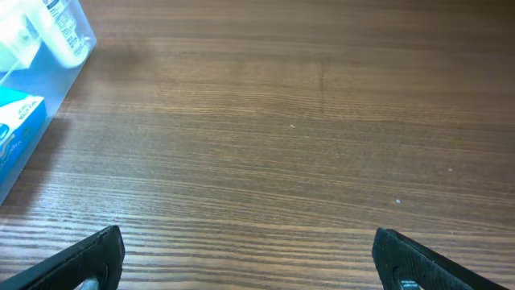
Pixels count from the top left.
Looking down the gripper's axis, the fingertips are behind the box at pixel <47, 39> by 19.3 centimeters.
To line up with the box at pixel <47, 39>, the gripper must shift left.
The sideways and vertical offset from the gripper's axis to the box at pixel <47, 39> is 20.0 centimeters to the left and 6.0 centimeters up.
